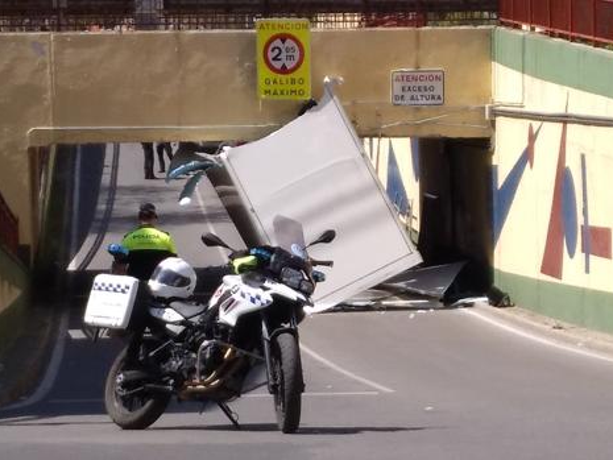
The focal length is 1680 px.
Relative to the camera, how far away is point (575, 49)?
23.0 meters

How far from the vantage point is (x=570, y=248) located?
22984mm

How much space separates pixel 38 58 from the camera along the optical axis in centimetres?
2653

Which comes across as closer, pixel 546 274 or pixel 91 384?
pixel 91 384

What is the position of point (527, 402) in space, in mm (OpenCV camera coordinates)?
(2077, 1619, 15775)

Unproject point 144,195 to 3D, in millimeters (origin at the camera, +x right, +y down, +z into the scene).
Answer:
(-4180, -884, 43326)

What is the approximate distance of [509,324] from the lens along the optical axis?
23.8m

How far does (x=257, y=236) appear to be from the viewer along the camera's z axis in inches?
1055

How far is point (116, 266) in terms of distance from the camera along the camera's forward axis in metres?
13.5

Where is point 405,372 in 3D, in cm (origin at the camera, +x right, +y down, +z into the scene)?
(114, 165, 1944)

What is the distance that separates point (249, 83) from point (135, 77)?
1.82m

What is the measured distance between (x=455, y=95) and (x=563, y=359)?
7.97 m

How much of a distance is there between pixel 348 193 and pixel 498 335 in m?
4.02

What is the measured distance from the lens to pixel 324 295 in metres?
25.8

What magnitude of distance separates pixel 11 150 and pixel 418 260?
6.68m

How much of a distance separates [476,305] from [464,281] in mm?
2116

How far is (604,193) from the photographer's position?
71.2 ft

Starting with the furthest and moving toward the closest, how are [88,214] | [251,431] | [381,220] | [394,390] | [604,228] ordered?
[88,214]
[381,220]
[604,228]
[394,390]
[251,431]

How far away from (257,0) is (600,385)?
1304cm

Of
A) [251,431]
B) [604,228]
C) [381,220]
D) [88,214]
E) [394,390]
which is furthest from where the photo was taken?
[88,214]

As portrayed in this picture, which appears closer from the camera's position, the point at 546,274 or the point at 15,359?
the point at 15,359

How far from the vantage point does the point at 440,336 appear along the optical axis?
22993 millimetres

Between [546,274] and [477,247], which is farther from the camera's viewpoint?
[477,247]
